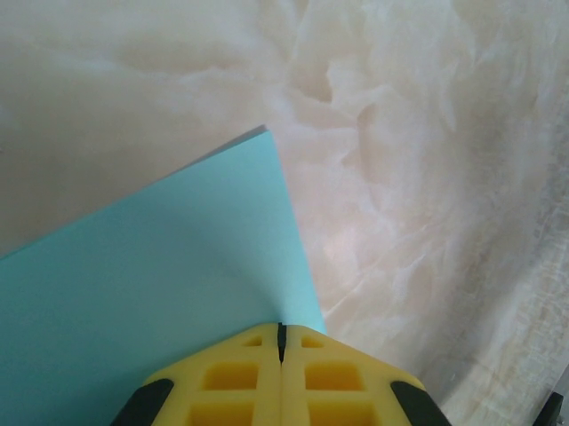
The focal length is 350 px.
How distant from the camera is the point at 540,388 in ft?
1.21

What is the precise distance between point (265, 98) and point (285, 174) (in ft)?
0.06

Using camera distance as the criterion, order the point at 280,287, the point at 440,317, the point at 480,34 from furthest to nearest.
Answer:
the point at 440,317, the point at 480,34, the point at 280,287

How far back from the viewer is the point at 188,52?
0.211 feet

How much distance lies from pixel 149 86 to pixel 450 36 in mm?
105

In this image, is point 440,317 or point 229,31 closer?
point 229,31

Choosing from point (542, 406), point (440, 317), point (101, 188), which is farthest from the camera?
point (542, 406)

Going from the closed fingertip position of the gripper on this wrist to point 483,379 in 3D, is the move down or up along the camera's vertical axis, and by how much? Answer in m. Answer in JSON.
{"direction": "down", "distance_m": 0.075}

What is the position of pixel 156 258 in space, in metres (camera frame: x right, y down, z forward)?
(-0.024, 0.008, 0.069)

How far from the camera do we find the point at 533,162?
0.652ft

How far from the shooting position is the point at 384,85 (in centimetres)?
10.1

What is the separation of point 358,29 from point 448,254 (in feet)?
0.35

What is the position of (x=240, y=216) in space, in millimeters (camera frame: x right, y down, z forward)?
(-9, 0, 80)

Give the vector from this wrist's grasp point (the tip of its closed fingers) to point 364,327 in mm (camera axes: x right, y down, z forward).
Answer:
(30, 5, 29)

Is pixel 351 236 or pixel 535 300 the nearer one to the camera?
pixel 351 236

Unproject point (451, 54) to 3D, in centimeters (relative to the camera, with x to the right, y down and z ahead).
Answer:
(6.0, -5.6, 12.0)

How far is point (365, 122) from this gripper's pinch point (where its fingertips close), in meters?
0.07

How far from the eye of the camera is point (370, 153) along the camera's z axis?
10.4 centimetres

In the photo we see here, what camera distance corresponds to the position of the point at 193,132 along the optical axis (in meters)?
0.07

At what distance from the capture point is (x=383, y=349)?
0.444 ft

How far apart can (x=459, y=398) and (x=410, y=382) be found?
0.18 m

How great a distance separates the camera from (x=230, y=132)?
73 mm

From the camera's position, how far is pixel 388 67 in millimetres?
100

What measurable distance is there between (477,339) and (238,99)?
8.17 inches

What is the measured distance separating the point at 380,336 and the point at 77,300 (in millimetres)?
106

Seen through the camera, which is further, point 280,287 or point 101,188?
point 280,287

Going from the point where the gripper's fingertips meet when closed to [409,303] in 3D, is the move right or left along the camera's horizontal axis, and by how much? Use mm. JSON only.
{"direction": "right", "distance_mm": 52}
